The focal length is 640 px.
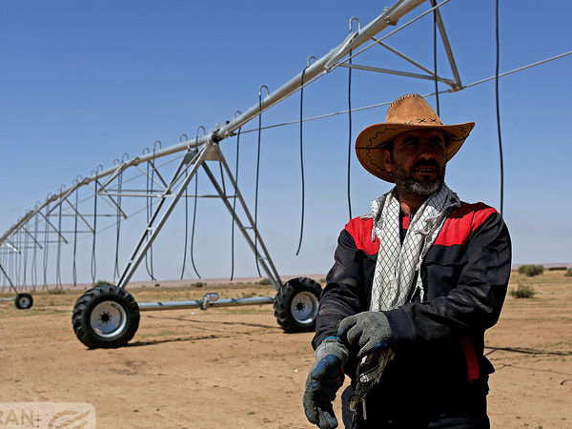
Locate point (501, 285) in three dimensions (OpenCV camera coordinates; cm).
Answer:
(70, 23, 206)

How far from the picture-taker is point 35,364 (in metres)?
9.76

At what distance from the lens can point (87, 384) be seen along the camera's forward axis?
7.91m

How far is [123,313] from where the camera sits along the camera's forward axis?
37.4 ft

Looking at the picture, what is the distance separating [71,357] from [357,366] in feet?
30.8

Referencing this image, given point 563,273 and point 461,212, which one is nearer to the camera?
point 461,212

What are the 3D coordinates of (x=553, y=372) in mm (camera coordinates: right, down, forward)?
(3279, 1935, 7744)

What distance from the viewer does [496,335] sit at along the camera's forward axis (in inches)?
454

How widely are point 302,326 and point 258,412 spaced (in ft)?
22.4

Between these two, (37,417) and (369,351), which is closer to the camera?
(369,351)

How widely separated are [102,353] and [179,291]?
44.4 meters

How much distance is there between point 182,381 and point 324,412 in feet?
20.8

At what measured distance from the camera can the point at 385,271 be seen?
2272mm

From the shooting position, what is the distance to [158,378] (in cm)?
823

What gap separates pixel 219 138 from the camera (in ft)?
44.2

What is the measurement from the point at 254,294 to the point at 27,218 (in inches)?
555

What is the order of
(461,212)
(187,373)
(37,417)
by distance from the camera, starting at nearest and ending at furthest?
(461,212) < (37,417) < (187,373)

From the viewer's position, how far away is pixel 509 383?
281 inches

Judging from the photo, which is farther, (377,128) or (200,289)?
(200,289)

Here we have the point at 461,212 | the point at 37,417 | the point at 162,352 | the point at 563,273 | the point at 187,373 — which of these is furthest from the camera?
the point at 563,273

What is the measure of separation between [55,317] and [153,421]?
1651 cm

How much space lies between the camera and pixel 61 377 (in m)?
8.54

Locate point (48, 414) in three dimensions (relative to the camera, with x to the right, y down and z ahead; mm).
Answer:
(-2306, 1939, 6344)
